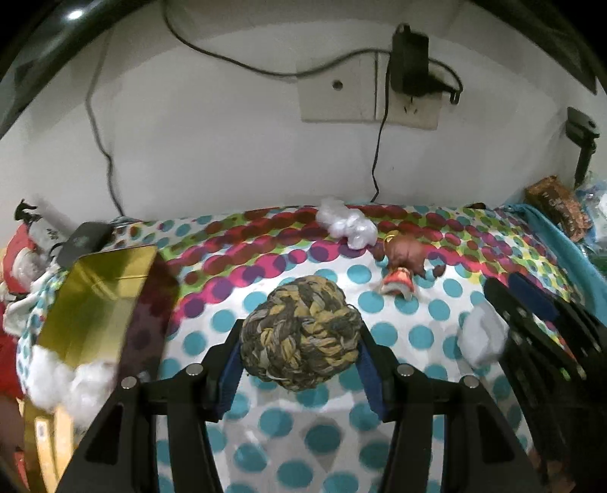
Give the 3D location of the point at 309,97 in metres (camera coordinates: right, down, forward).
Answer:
(0.010, -0.173, 0.200)

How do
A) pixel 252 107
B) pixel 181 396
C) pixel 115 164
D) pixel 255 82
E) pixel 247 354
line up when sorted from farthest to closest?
pixel 115 164
pixel 252 107
pixel 255 82
pixel 247 354
pixel 181 396

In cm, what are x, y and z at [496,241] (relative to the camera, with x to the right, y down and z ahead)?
(27.7, -2.9, 23.9)

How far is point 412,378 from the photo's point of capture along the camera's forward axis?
0.213 feet

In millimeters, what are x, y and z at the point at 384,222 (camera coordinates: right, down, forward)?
(105, -48, 272)

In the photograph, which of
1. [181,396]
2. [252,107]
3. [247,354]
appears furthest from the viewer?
[252,107]

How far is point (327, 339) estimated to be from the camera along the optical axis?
0.284ft

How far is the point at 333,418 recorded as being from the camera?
0.14m

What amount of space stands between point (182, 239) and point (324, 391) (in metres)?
0.25

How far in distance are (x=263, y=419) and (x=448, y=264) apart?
0.24 m

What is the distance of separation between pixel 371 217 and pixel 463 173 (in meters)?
0.17

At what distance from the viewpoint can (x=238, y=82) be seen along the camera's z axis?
187mm

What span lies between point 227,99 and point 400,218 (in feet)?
0.83

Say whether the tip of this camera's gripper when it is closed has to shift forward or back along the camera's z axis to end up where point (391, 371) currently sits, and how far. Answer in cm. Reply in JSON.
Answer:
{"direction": "back", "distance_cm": 5.9}

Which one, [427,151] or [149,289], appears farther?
[427,151]

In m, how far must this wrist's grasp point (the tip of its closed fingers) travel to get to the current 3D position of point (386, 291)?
0.11

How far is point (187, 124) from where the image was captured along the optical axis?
0.22 m

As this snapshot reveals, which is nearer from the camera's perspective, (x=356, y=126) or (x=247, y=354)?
(x=247, y=354)

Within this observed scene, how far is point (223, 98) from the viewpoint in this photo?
0.654 ft

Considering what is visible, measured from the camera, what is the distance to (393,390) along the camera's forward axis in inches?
2.49

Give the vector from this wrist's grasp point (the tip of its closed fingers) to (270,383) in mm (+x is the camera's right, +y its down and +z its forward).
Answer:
(-21, 57, 26)

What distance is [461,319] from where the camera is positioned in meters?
0.17

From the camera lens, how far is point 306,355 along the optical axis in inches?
3.34

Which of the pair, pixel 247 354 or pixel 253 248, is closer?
pixel 247 354

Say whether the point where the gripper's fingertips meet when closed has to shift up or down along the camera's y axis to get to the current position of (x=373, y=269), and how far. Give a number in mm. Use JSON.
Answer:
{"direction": "up", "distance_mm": 28}

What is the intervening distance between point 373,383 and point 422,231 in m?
0.24

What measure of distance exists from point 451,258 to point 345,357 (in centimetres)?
21.0
